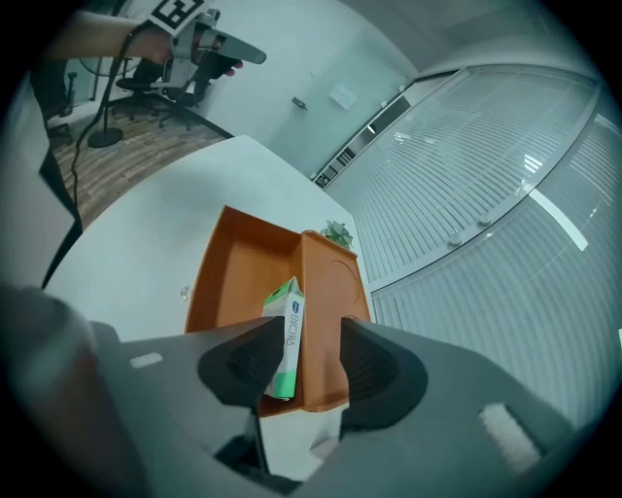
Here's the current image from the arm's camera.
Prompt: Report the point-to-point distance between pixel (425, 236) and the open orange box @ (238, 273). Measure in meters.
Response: approximately 0.499 m

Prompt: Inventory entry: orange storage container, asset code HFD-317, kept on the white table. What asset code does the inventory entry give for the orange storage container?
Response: The asset code for the orange storage container is HFD-317.

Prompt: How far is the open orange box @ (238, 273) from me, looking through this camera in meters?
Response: approximately 0.212 m

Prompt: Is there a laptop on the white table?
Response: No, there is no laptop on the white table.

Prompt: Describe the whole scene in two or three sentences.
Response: A gripper reaches over a white table toward an orange container with a white and green carton in it. A small green plant sits beside the container, next to glass panels with blinds. In the background, a hand holds another gripper-like device, and there are office chairs on a wood-look floor.

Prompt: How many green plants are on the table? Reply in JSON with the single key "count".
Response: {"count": 1}

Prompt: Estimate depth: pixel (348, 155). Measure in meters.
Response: approximately 2.346 m

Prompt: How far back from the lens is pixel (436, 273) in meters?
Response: approximately 0.311 m

